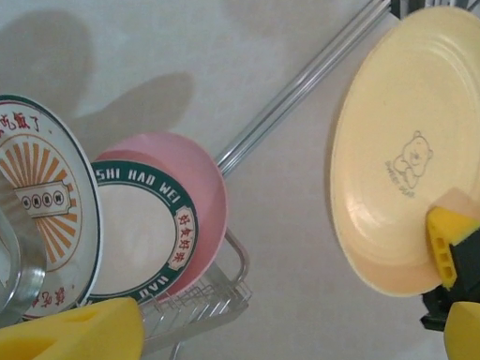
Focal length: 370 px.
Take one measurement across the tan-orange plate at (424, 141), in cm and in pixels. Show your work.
Physical size ≈ 19.0 cm
Edge pixels: (396, 294), (448, 7)
Apparent size = √((448 - 396)² + (294 - 7)²) = 292 px
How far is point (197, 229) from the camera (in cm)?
40.7
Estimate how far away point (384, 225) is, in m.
0.272
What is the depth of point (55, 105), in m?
0.450
